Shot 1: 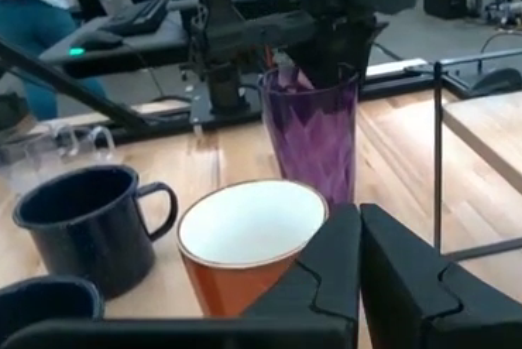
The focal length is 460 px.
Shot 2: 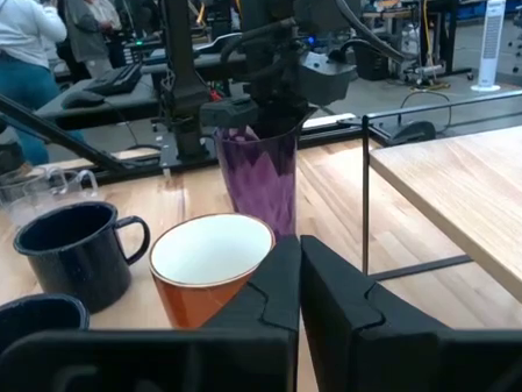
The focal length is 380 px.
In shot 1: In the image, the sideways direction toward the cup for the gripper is left.
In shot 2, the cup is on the left.
